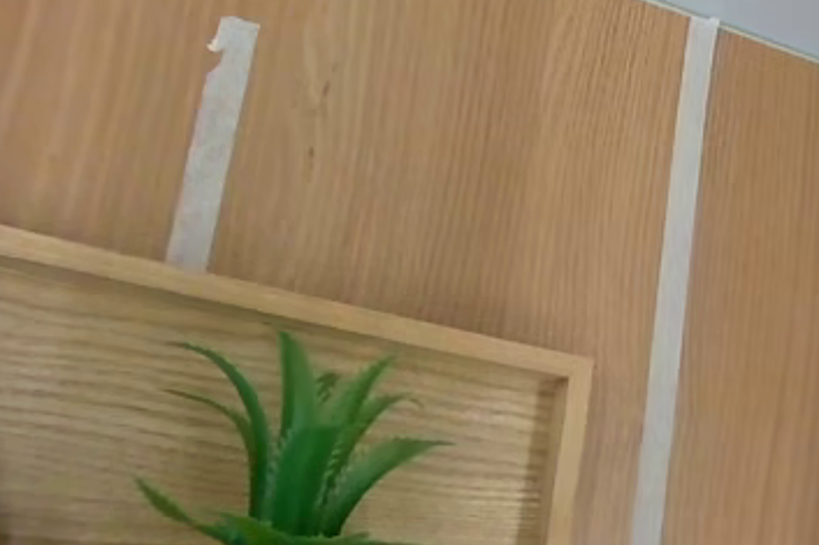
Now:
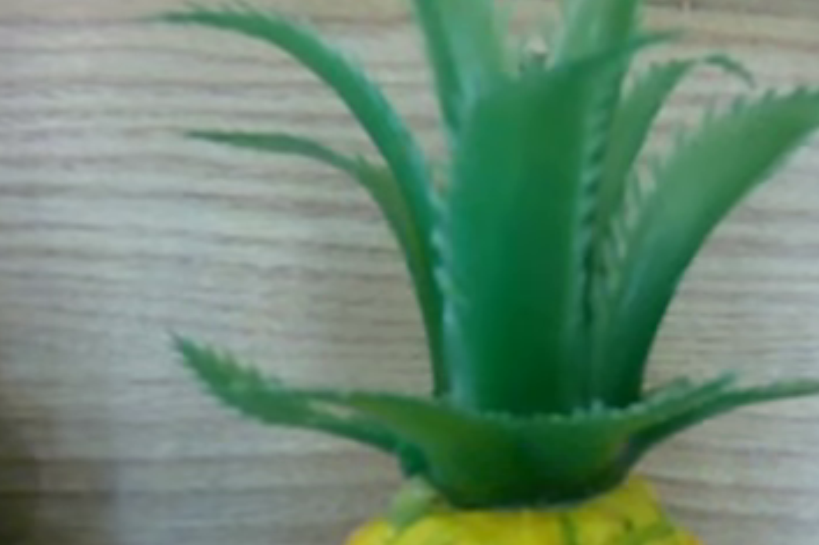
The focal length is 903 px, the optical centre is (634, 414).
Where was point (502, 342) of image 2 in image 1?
[298, 503]
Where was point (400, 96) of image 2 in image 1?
[251, 373]
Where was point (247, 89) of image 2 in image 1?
[170, 359]
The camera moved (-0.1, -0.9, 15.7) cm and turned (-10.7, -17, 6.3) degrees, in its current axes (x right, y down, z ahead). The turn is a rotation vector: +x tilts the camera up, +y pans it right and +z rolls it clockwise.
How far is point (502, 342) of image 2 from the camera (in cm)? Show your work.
Match in image 1: (298, 503)
Lens distortion: small
Without the rotation = (298, 503) rotated by (10.7, 17, -6.3) degrees = (583, 353)
Shift in x = 583 - 502 = 81 px
Pixels from centre = 583 - 634 = -51 px
Depth = (focal length * move right - pixels from centre * move ahead) / shift = (903 * (-0.1) - (-51) * 15.7) / 81 = (-90.3 - (-800.7)) / 81 = 710.4 / 81 = 8.8 cm
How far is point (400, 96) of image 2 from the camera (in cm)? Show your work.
Match in image 1: (251, 373)
Lens distortion: small
Without the rotation = (251, 373) rotated by (10.7, 17, -6.3) degrees = (524, 236)
Shift in y = 236 - 96 = 140 px
Pixels from centre = 236 - 414 = -178 px
Depth = (focal length * move down - pixels from centre * move ahead) / shift = (903 * (-0.9) - (-178) * 15.7) / 140 = (-812.7 - (-2794.6)) / 140 = 1981.9 / 140 = 14.2 cm
